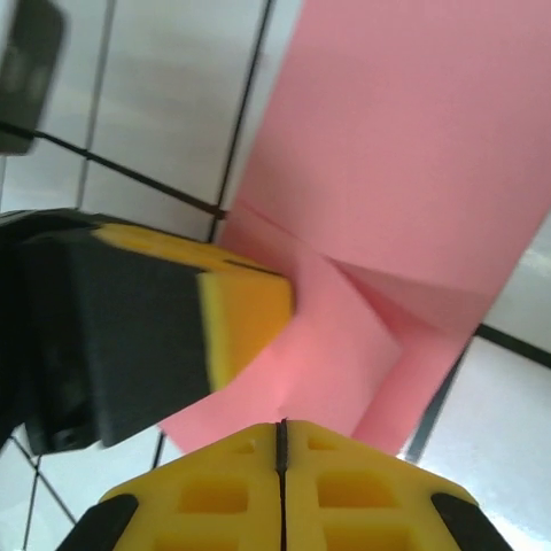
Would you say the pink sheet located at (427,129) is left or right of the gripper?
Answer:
right
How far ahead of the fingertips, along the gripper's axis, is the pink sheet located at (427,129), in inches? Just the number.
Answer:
2.4
